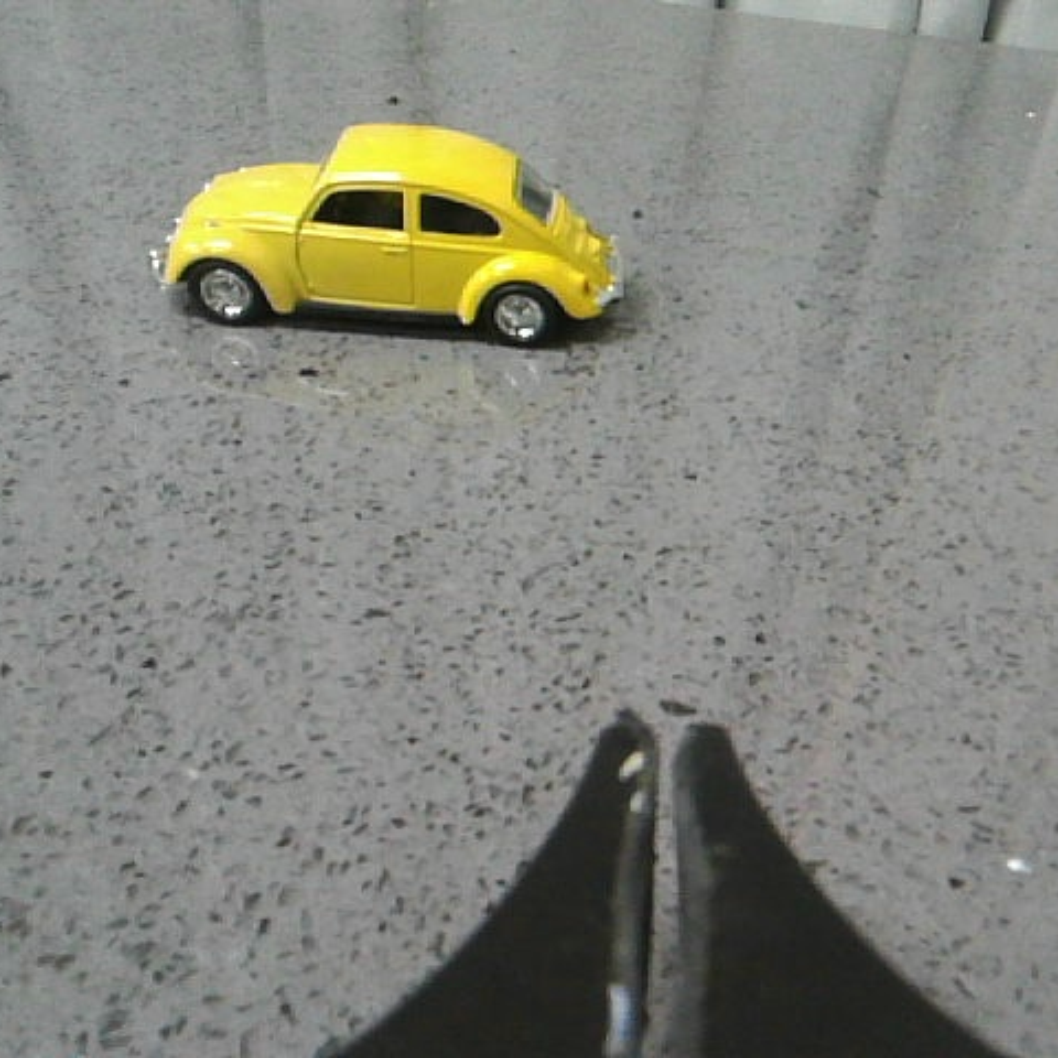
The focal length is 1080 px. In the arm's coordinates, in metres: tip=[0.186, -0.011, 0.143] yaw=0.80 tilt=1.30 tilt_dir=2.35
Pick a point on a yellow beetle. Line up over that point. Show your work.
Yellow beetle: pixel (422, 219)
Where the gripper would land: (646, 1009)
Error right in the picture ~ -0.053 m
Error up in the picture ~ 0.168 m
Picture right, in the arm's axes = (cos(yaw), sin(yaw)) = (cos(0.80), sin(0.80)) = (0.697, 0.717)
Picture up, in the arm's axes = (-sin(yaw), cos(yaw)) = (-0.717, 0.697)
Move = error right * picture right + error up * picture up = -0.053 * (0.697, 0.717) + 0.168 * (-0.717, 0.697) = (-0.157, 0.079) m
New position = tip + move = (0.186, -0.011) + (-0.157, 0.079) = (0.029, 0.068) m
Length of the move = sqrt((-0.157)**2 + 0.079**2) = 0.176 m
Lined up to begin with (within 0.02 m)? 0.176 >= 0.02, so no
